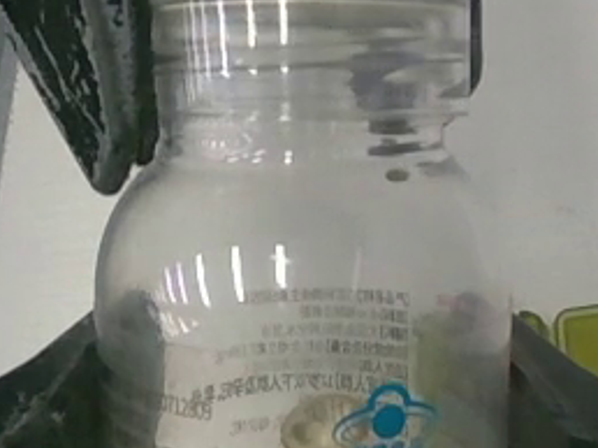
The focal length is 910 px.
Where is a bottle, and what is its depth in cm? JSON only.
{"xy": [304, 298], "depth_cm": 9.0}
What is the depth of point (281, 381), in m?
0.09
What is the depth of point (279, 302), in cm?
9.0
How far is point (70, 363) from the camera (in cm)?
10.9
